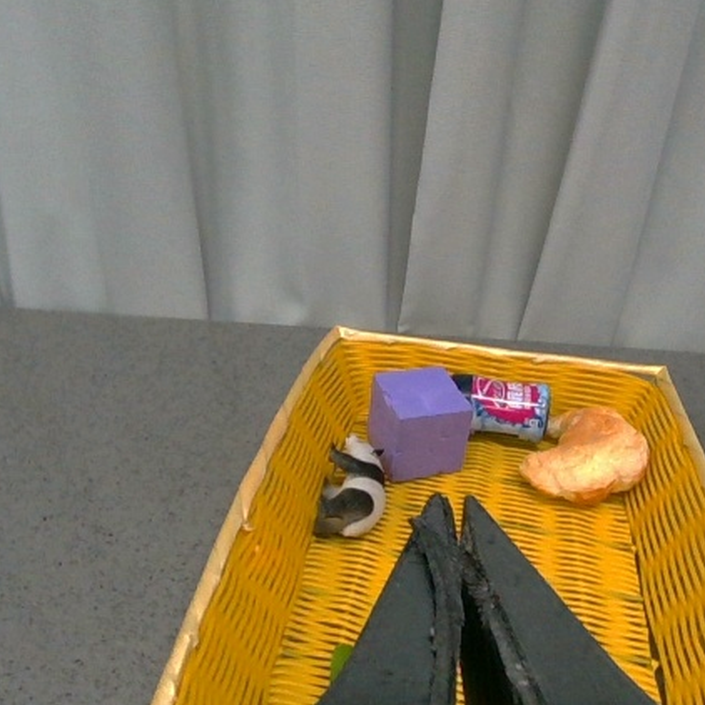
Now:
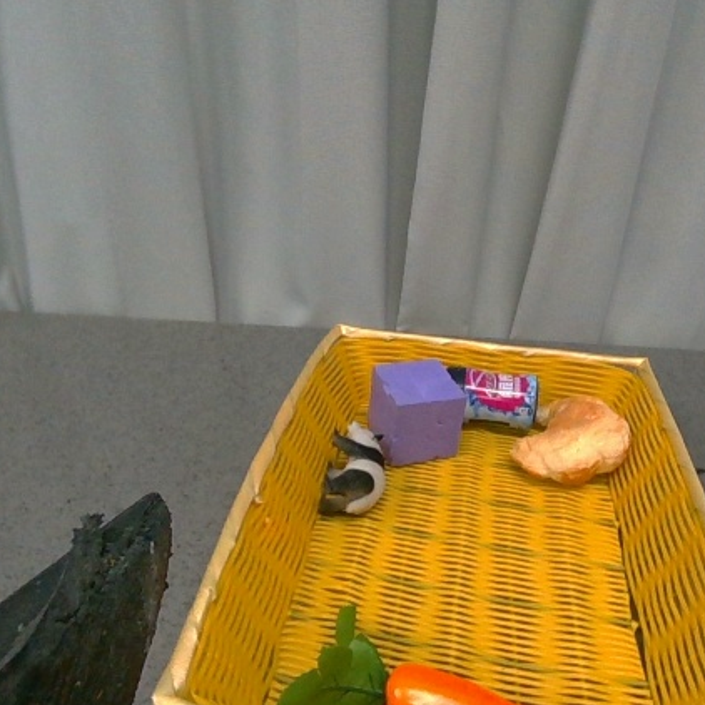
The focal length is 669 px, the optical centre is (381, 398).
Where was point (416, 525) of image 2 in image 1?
hidden
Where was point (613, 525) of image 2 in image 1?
[630, 549]
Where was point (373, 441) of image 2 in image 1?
[373, 457]
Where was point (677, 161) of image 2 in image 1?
[699, 154]
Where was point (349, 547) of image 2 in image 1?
[346, 573]
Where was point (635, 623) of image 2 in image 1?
[655, 663]
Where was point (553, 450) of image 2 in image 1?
[566, 468]
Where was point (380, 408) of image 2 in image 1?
[380, 420]
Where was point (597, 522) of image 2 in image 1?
[612, 545]
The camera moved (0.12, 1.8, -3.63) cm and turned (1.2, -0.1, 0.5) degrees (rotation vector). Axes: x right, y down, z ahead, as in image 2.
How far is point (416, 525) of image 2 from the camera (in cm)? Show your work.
Match in image 1: hidden, so can't triangulate
Depth ≈ 48.3 cm
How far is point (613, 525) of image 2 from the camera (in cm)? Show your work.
Match in image 1: (630, 549)
Lens distortion: small
Corrected for the turn = (630, 549) rotated by (-1.2, 0.1, -0.5) degrees = (634, 562)
Disparity in y = 562 − 525 = 37 px
Pixels from centre = 562 − 398 = 164 px
Depth = (focal length × move down − pixels from centre × move ahead) ÷ disparity = (669 × 1.8 − 164 × (-3.63)) ÷ 37 = (1204.2 − (-595.32)) ÷ 37 = 1799.52 ÷ 37 = 48.6 cm
